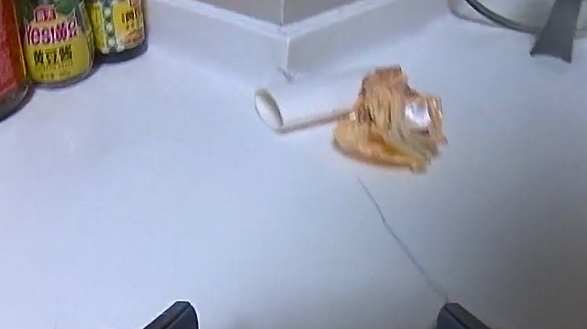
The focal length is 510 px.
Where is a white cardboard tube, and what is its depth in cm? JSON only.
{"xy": [306, 101], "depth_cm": 38.4}
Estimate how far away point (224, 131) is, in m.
0.39
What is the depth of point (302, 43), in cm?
41.7
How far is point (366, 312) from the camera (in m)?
0.26
